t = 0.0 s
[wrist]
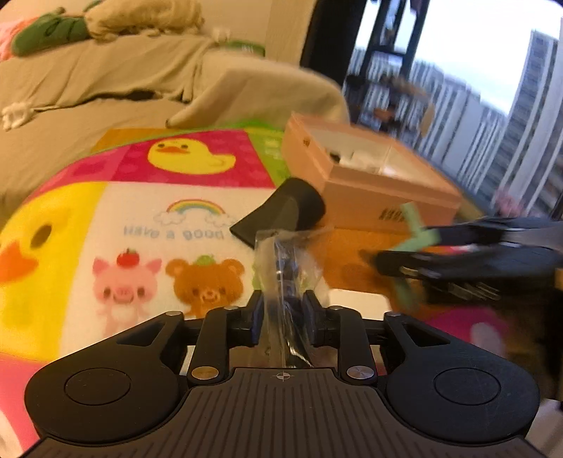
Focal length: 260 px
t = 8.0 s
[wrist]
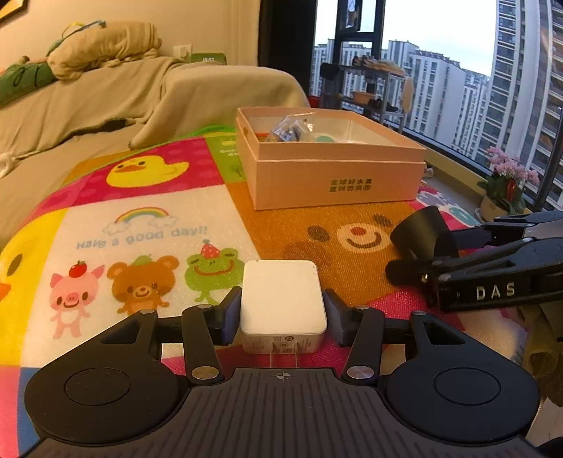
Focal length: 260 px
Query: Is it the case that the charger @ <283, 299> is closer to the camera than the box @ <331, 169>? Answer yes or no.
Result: yes
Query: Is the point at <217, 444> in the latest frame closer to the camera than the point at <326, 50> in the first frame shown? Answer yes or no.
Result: yes
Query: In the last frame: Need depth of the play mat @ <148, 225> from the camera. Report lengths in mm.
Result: around 223 millimetres
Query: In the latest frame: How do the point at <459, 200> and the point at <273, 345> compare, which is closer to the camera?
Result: the point at <273, 345>
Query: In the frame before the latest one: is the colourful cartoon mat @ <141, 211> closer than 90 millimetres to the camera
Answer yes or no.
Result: no
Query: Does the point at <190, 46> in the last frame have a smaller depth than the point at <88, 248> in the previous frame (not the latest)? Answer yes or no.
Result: no
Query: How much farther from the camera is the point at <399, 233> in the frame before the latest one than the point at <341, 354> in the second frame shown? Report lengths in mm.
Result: 158 millimetres
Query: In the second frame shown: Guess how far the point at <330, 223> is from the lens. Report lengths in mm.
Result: around 247 millimetres
